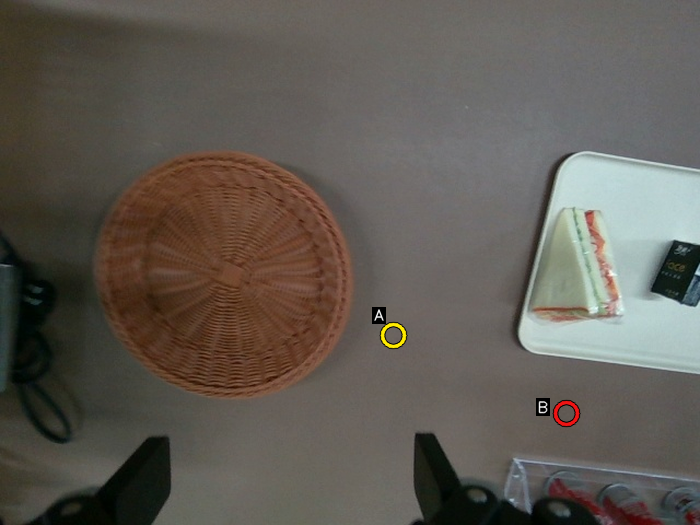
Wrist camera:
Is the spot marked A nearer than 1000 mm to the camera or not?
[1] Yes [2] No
[1]
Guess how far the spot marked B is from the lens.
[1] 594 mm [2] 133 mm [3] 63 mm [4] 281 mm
[1]
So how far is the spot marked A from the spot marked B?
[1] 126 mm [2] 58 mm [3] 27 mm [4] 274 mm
[4]
